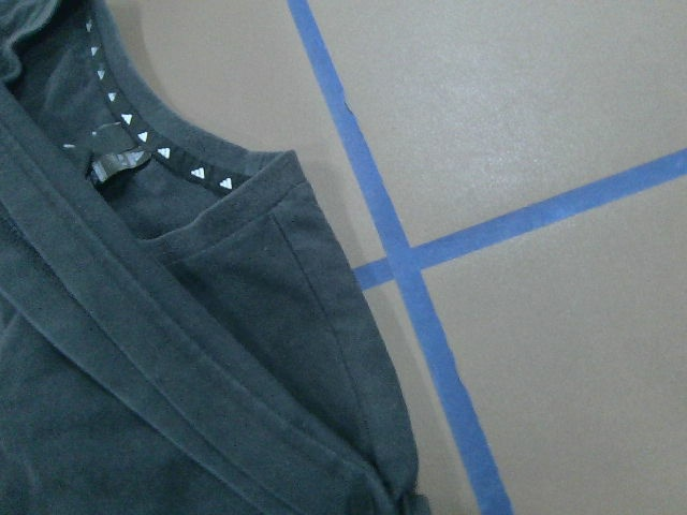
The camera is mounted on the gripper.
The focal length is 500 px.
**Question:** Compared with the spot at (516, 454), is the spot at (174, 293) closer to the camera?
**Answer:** no

